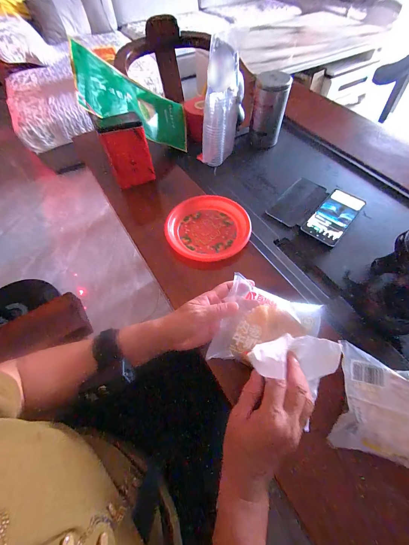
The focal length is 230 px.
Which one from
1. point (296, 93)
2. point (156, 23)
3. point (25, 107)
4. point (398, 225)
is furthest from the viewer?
point (25, 107)

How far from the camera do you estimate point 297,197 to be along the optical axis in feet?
1.82

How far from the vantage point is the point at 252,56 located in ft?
6.04

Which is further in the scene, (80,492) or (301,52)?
(301,52)

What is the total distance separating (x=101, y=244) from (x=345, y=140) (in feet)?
4.33

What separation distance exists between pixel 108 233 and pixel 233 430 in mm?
1424

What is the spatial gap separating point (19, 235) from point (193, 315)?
5.696 ft

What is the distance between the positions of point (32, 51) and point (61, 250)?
1.69 meters

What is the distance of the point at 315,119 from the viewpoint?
2.495 ft

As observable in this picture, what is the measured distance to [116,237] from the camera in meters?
1.43

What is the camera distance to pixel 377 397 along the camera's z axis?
271 millimetres

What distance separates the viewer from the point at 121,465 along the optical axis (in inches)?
11.35

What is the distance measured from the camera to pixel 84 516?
0.673ft

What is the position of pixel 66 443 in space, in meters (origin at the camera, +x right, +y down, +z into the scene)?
(-0.152, 0.189, 0.253)

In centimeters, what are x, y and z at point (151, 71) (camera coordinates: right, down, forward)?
(-41.4, -157.5, 179.3)

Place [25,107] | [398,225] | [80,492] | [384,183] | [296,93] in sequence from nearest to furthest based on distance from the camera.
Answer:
[80,492], [398,225], [384,183], [296,93], [25,107]

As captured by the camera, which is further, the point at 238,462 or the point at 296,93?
the point at 296,93

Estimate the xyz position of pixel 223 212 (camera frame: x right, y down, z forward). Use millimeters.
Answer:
(42, -132, 505)

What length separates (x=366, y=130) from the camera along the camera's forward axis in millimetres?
678

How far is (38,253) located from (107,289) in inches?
24.98

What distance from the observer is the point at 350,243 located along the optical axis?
1.533ft

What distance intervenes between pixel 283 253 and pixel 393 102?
1.51 m

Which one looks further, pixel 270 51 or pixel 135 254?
pixel 270 51
